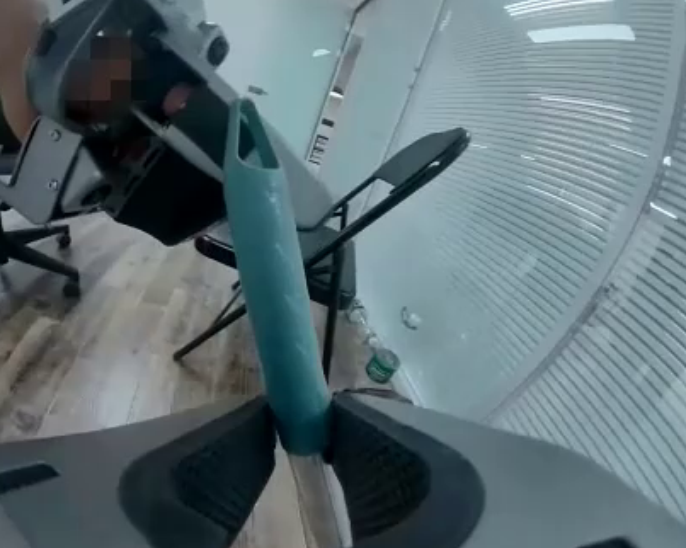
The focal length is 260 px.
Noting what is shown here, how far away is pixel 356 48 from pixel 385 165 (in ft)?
9.524

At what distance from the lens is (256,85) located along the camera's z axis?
7.804 ft

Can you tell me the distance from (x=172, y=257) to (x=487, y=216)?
48.72 inches

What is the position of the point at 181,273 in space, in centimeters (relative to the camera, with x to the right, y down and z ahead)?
(-68.0, -0.1, 95.9)

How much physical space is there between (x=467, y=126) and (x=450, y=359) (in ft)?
2.575

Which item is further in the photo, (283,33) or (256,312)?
(283,33)

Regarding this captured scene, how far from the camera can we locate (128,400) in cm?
46.6

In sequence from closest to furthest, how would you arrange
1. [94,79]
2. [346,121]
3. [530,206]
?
[94,79], [530,206], [346,121]

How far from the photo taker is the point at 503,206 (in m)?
0.675

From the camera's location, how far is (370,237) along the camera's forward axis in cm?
129.9

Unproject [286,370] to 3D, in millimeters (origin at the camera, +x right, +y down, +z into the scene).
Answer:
(-20, 35, 89)

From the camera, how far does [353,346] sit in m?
1.041

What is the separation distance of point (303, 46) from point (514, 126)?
113.75 inches

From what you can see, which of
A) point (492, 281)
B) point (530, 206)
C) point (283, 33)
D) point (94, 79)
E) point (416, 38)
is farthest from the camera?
point (283, 33)

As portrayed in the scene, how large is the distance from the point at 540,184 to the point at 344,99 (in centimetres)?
200.0

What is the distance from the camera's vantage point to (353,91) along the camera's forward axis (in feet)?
6.132

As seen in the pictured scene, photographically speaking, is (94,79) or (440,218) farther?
(440,218)

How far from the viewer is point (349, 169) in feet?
5.480

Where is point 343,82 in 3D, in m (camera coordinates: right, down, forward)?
(0.059, -2.292, 2.677)

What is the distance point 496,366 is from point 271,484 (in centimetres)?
61.7

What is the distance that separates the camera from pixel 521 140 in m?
0.626

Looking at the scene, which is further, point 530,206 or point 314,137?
point 314,137

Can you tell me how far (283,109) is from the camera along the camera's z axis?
8.620 feet
